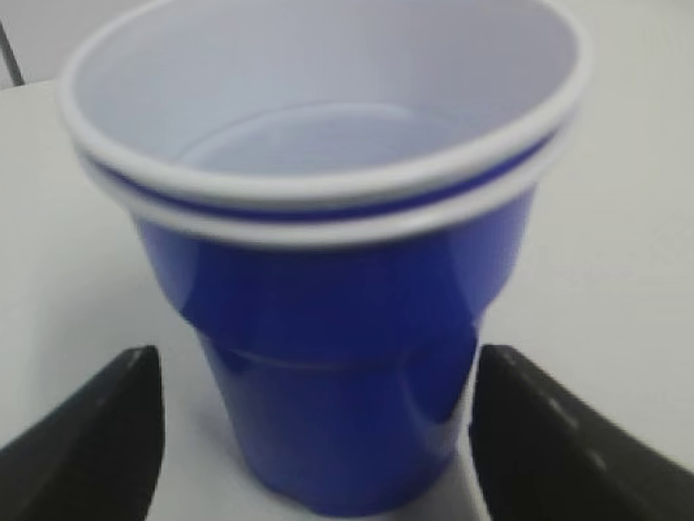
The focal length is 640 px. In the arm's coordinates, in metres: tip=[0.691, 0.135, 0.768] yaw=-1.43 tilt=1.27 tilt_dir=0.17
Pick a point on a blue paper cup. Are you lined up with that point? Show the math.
Blue paper cup: at (345, 81)
Going straight down, the gripper lands at: (323, 471)
Error right in the picture ≈ 0.009 m
Error up in the picture ≈ 0.046 m
Picture right, in the arm's axes = (cos(yaw), sin(yaw)) = (cos(-1.43), sin(-1.43)) = (0.140, -0.990)
Picture up, in the arm's axes = (-sin(yaw), cos(yaw)) = (0.990, 0.140)
Move = error right × picture right + error up × picture up = 0.009 × (0.140, -0.990) + 0.046 × (0.990, 0.140) = (0.047, -0.002) m
New position = tip + move = (0.691, 0.135) + (0.047, -0.002) = (0.738, 0.133) m
Length of the move = √(0.047² + (-0.002)²) = 0.047 m
Lined up (within 0.02 m)? 0.047 ≥ 0.02, so no
